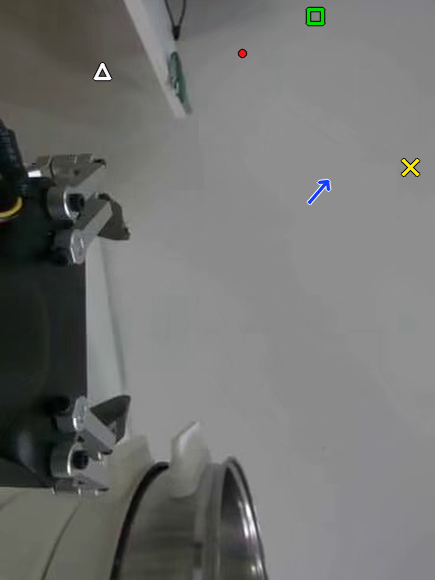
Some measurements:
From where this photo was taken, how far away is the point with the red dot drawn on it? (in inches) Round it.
29 inches
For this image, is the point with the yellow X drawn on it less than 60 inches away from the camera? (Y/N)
Y
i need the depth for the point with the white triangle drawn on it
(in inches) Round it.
30 inches
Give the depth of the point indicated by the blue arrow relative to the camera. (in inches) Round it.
27 inches
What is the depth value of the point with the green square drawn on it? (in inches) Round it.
28 inches
